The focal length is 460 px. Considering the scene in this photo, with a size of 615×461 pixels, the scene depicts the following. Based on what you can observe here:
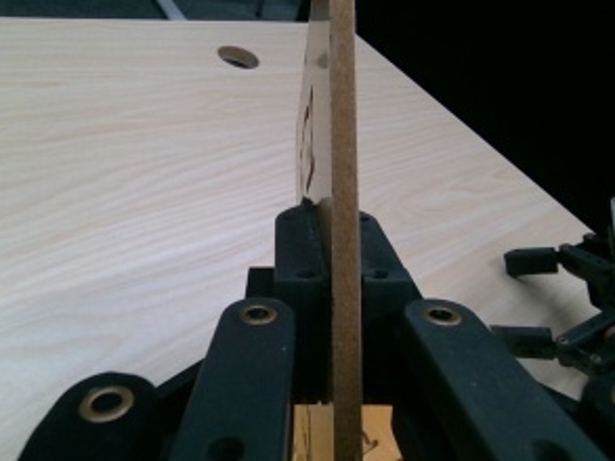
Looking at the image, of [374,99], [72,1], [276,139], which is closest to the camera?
[276,139]

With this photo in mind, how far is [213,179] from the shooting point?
36.8cm

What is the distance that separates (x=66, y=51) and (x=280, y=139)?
22.0cm

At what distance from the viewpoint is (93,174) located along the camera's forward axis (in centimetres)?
32.5

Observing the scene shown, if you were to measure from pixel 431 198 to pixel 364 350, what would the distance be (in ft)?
1.318

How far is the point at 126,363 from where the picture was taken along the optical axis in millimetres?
244

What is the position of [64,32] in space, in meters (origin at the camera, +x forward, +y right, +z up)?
(0.436, -0.243, 0.198)

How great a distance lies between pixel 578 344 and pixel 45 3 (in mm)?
2200

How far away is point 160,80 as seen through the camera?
0.437 meters

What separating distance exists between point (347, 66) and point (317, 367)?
2.18 inches

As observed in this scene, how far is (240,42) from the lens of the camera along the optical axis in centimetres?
54.8

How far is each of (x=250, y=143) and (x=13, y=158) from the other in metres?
0.192

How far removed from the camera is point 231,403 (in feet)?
0.184

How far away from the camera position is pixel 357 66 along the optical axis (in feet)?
2.045

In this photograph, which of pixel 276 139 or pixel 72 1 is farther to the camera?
pixel 72 1

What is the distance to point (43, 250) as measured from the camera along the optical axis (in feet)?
0.887

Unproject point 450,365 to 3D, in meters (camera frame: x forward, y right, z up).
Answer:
(0.064, 0.019, -0.019)

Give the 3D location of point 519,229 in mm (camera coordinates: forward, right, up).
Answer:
(481, 218, 1)

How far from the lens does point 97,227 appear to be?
296 mm

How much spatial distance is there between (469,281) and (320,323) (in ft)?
1.120

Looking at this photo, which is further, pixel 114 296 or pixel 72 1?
pixel 72 1

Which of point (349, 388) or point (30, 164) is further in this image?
point (30, 164)

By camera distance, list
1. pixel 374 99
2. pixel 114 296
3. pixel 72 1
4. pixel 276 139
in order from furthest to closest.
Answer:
pixel 72 1 > pixel 374 99 > pixel 276 139 > pixel 114 296
